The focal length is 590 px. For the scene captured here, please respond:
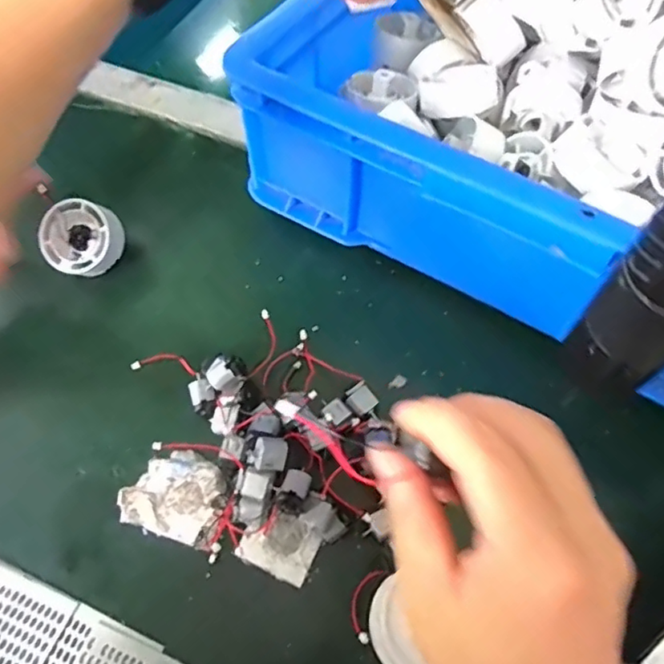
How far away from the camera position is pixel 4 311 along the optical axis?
1.458 ft

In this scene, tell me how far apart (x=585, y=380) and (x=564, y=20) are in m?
0.237

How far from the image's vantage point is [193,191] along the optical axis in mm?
492

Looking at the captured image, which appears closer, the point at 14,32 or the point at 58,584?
the point at 14,32

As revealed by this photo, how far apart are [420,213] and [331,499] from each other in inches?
8.11

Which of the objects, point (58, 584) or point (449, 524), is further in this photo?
point (58, 584)

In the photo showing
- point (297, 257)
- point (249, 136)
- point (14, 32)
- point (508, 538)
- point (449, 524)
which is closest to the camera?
point (508, 538)

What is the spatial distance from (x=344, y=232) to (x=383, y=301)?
5.9cm

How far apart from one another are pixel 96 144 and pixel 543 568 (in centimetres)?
49.4

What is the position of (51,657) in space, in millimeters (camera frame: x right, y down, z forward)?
(-160, 187, 335)

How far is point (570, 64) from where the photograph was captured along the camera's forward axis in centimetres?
40.5

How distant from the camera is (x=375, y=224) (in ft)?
1.425

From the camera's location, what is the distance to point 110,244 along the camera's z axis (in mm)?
447

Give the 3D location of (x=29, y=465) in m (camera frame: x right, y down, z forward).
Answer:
(-0.202, 0.089, 0.391)

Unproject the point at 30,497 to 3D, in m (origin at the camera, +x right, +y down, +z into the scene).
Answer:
(-0.195, 0.107, 0.379)

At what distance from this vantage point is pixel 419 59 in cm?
45.1

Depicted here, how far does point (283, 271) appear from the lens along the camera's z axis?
457mm

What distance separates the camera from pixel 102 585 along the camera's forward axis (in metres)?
0.354

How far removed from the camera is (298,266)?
45.9cm

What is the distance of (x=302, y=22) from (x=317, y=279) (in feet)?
0.584

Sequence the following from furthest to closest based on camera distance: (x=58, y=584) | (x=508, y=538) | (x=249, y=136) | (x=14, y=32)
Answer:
(x=249, y=136) → (x=58, y=584) → (x=14, y=32) → (x=508, y=538)

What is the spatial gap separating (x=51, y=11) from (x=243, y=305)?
0.792ft

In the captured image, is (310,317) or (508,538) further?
(310,317)
